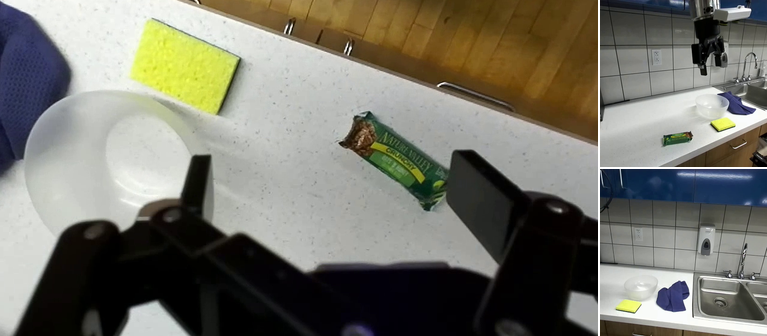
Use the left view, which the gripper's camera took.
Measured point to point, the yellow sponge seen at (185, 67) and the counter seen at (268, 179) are 0.163 meters apart.
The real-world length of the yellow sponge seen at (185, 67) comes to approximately 0.113 meters.
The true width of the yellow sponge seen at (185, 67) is 0.074 meters.
